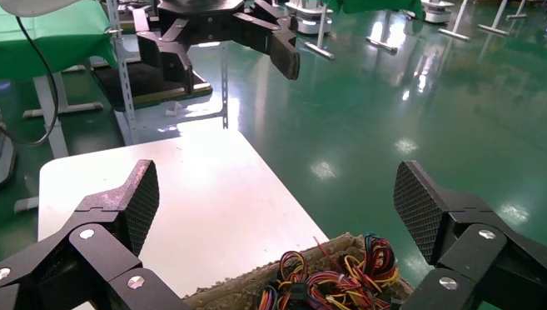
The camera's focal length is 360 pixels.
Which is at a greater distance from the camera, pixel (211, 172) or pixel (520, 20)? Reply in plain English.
Pixel (520, 20) is more distant.

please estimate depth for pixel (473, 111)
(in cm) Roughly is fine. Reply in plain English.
Around 301cm.

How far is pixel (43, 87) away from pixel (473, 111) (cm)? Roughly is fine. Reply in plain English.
Best guess: 301cm.

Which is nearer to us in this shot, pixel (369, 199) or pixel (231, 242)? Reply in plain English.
Pixel (231, 242) is nearer.

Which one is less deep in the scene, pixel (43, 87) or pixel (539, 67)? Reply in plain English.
Looks like pixel (43, 87).

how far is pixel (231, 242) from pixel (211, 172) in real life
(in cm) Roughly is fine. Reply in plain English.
26cm

